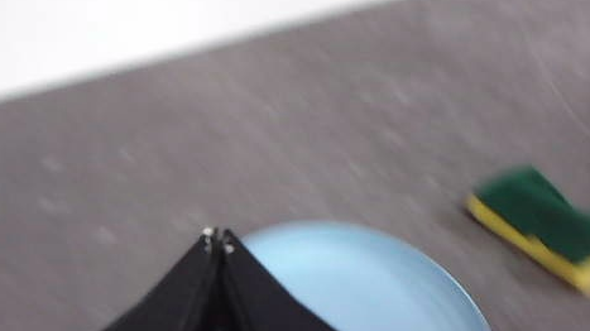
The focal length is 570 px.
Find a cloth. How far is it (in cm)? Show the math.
Position in the image: (550, 228)
Endpoints: (529, 255), (566, 201)
Apparent size = sqrt((566 - 529)**2 + (255 - 201)**2) = 65 px
True size ~ 5.3 cm
Depth = focal length * true size / apparent size = 570 * 5.3 / 65 = 46.5 cm
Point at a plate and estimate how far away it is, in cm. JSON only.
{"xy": [373, 310], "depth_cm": 42.2}
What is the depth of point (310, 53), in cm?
81.6
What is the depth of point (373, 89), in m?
0.715
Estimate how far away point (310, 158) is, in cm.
60.0
